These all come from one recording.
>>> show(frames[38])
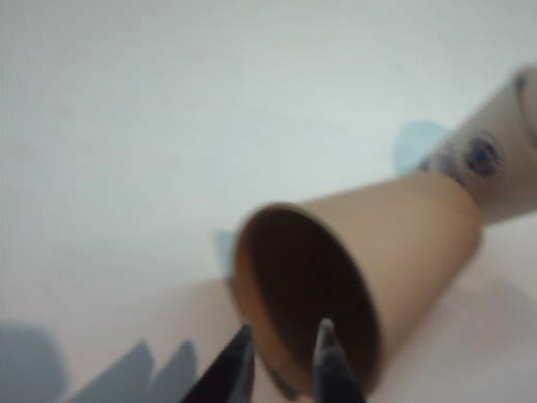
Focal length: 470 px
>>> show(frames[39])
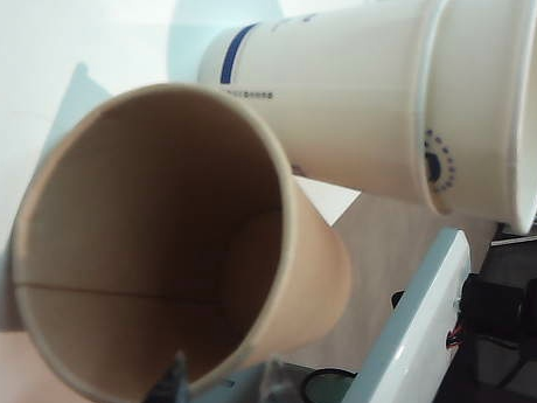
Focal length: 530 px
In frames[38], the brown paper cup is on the right.
